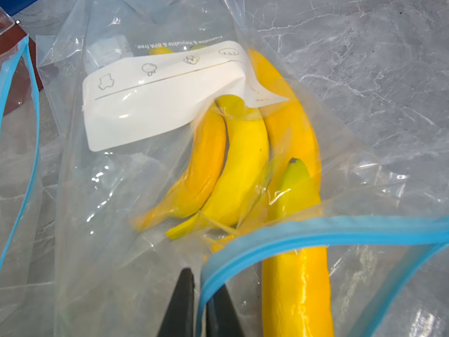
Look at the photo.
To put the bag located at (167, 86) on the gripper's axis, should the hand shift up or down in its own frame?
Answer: Up.
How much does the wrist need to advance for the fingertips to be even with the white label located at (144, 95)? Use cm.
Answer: 12.9 centimeters.
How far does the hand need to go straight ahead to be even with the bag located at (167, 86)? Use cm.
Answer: 13.2 centimeters.
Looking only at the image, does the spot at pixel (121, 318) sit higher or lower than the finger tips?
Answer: Lower.
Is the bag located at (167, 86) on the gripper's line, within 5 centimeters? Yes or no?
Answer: Yes.
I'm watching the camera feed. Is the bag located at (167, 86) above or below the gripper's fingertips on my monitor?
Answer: Above.
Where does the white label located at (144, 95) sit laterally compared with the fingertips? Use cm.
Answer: 4.5 centimeters left.
